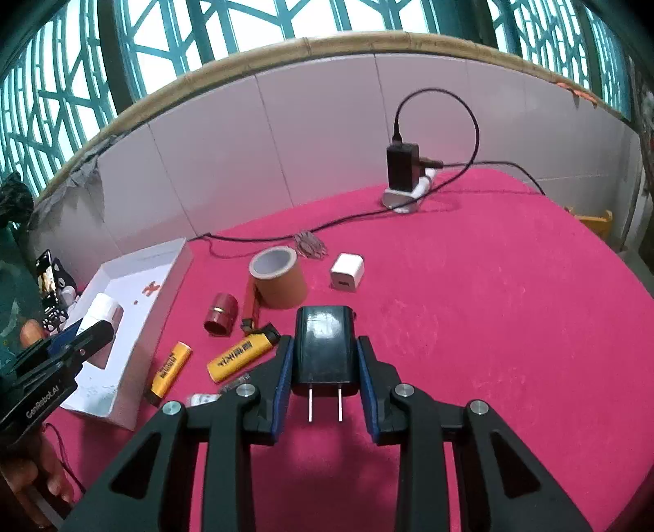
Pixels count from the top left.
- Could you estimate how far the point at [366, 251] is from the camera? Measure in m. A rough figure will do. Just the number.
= 0.31
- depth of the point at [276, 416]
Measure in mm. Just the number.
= 68
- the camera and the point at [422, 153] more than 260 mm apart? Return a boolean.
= true
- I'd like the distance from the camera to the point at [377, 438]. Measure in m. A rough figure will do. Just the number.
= 0.06
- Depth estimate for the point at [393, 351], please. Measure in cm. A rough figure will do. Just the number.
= 20
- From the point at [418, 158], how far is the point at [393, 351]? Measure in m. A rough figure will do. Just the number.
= 0.28
